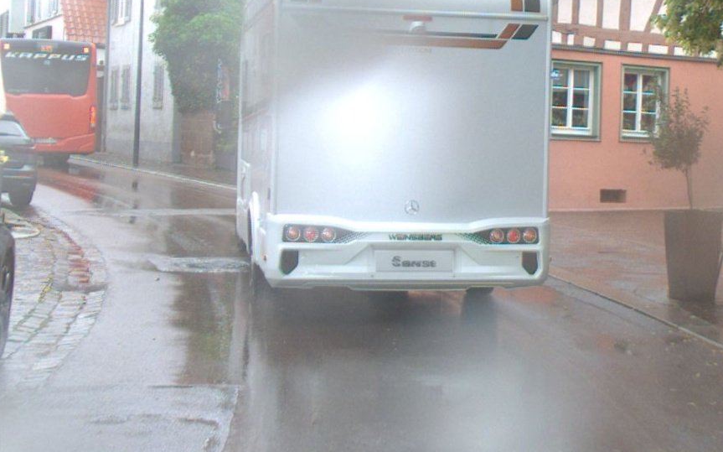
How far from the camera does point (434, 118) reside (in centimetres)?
1023

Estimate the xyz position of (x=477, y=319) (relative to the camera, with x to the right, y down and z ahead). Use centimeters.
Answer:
(89, 68, 1036)

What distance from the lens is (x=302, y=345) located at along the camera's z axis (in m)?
9.97

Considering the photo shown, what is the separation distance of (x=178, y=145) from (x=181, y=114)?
2.71 ft

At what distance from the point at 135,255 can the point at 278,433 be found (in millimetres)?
5534

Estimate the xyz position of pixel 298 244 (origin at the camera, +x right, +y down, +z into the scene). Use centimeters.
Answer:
(-46, 12, 1008)

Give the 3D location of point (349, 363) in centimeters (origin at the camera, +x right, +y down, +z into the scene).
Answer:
(-8, 96, 1008)

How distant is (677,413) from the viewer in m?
7.23

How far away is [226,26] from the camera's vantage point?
113ft

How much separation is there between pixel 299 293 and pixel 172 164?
1017 inches

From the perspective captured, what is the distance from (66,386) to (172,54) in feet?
92.4

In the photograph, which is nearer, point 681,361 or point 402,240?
point 681,361

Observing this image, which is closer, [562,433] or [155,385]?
[155,385]

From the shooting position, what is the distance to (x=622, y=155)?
77.7 ft

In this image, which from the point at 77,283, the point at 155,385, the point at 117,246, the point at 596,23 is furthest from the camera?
the point at 596,23

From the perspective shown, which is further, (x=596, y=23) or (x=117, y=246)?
(x=596, y=23)

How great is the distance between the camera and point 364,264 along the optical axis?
401 inches

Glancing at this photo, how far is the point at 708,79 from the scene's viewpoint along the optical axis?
2446cm

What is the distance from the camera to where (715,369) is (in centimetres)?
855

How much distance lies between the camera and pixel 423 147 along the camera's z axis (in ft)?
33.6

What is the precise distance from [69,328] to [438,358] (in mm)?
2773

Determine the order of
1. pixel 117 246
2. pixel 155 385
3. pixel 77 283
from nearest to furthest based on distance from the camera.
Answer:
pixel 155 385 → pixel 77 283 → pixel 117 246

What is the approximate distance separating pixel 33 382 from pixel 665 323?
15.7 ft
